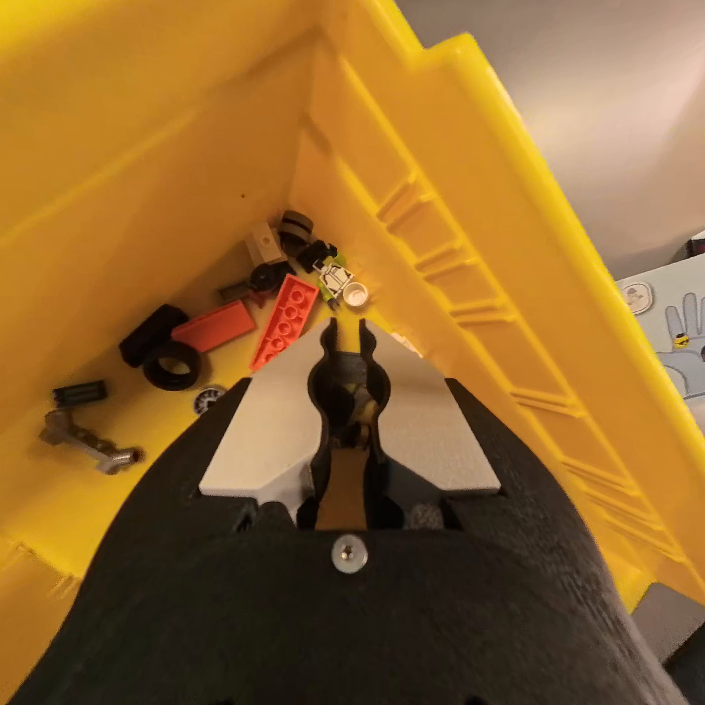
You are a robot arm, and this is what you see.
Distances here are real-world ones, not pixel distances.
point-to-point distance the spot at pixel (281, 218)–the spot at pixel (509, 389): 13.2 centimetres
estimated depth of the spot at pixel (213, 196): 9.6 centimetres
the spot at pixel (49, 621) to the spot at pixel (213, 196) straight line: 16.6 centimetres
